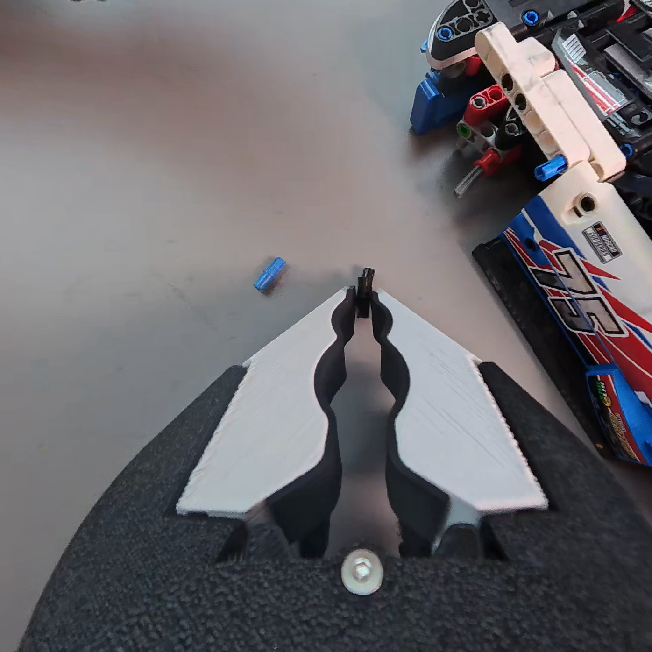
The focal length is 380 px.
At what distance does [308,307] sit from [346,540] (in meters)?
0.090

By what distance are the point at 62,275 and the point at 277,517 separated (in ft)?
0.490

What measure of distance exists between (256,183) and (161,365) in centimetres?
8.5

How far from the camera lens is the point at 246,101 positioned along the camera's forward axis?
0.573ft

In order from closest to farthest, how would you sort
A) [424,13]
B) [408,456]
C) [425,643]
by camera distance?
[425,643] < [408,456] < [424,13]

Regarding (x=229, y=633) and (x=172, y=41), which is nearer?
(x=229, y=633)

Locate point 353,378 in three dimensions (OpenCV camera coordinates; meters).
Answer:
(0.012, 0.021, 0.150)

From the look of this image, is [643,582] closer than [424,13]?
Yes

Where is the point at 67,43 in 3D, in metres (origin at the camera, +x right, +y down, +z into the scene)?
(-0.115, -0.127, 0.186)

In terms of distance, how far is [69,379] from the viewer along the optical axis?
0.520 feet

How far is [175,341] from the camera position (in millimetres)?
158

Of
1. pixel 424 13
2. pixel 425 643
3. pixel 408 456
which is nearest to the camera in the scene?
pixel 425 643

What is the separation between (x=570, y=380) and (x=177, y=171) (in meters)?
0.185

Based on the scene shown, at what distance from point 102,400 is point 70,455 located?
0.022 metres

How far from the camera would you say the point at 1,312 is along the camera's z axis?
165mm

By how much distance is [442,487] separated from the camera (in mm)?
65

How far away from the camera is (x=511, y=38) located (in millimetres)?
116

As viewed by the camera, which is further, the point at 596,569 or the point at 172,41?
the point at 172,41

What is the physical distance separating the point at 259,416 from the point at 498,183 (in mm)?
144

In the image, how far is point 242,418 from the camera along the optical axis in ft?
0.271

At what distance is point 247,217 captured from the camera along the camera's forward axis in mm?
165

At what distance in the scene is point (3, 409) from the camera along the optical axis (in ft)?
0.519

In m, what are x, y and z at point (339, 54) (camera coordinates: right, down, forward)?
(0.007, -0.125, 0.176)
